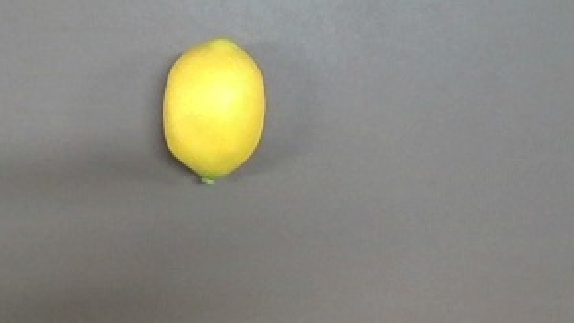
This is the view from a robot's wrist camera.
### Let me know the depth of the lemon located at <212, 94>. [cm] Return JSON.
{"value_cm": 46.3}

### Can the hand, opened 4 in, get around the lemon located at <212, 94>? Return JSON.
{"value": true}

